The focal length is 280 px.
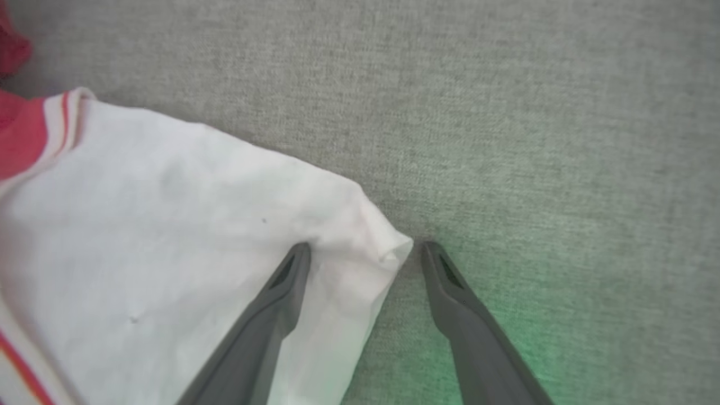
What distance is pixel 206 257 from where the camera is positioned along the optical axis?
9.6 cm

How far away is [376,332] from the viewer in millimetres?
91

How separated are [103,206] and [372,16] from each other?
0.386 feet

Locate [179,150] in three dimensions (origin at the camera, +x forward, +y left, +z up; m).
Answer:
(0.095, 0.061, 0.018)

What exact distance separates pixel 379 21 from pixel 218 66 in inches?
2.38

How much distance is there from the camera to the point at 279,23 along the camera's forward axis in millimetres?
100

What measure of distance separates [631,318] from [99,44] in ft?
0.71

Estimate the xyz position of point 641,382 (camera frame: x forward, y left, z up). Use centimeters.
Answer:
(8.1, -8.7, -5.6)

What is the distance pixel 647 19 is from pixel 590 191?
6.2cm

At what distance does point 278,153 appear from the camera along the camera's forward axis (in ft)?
0.30

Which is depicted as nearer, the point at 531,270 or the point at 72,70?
the point at 531,270

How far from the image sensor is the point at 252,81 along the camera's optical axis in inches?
3.92

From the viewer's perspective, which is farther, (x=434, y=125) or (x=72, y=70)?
(x=72, y=70)

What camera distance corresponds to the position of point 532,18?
90 millimetres

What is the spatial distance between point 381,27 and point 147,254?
0.11m

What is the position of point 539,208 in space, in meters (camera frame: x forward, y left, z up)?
(0.086, -0.056, -0.002)

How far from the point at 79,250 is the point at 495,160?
0.499ft

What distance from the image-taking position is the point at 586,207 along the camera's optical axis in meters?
0.08

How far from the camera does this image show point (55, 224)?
0.10 meters

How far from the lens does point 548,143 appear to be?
87 millimetres
